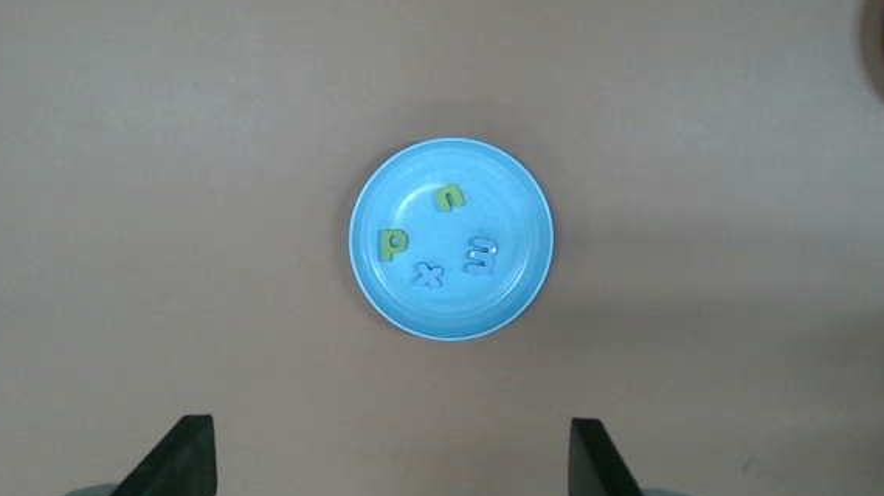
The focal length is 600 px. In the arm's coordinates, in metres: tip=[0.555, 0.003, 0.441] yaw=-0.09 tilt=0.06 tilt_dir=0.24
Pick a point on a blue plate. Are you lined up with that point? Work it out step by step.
Blue plate: pixel (450, 227)
Where the gripper would land: (397, 257)
Offset right in the picture: about 0.054 m
Offset up in the picture: about 0.029 m
Picture right, in the arm's axes = (cos(yaw), sin(yaw)) = (cos(-0.09), sin(-0.09)) = (0.996, -0.090)
Picture up, in the arm's axes = (-sin(yaw), cos(yaw)) = (0.090, 0.996)
Move = offset right * picture right + offset up * picture up = 0.054 * (0.996, -0.090) + 0.029 * (0.090, 0.996) = (0.056, 0.024) m
New position = tip + move = (0.555, 0.003) + (0.056, 0.024) = (0.611, 0.027) m
Length of the move = sqrt(0.056^2 + 0.024^2) = 0.061 m
Lined up (within 0.02 m)? 0.061 >= 0.02, so no
